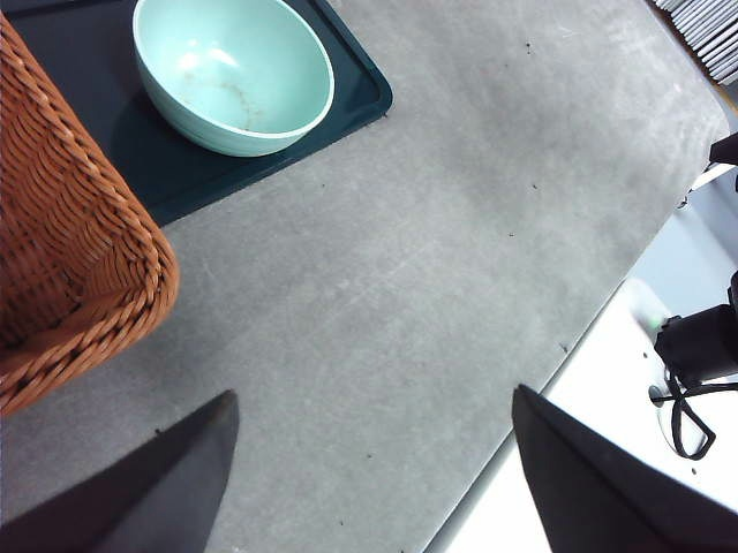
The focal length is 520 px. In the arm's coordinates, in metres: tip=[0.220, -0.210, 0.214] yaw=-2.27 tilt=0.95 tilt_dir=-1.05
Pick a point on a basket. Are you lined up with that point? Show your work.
Basket: pixel (90, 273)
Spot straight below the gripper: (222, 496)
Gap right in the picture ≈ -0.084 m
Gap up in the picture ≈ 0.094 m
Picture right, in the arm's axes = (cos(yaw), sin(yaw)) = (cos(-2.27), sin(-2.27)) = (-0.644, -0.765)
Picture up, in the arm's axes = (-sin(yaw), cos(yaw)) = (0.765, -0.644)
Move = gap right · picture right + gap up · picture up = -0.084 · (-0.644, -0.765) + 0.094 · (0.765, -0.644) = (0.126, 0.004) m
Goal = tip + move = (0.220, -0.210) + (0.126, 0.004) = (0.346, -0.206) m
Distance to move = √(0.126² + 0.004²) = 0.126 m
Lined up (within 0.02 m)? 0.126 ≥ 0.02, so no
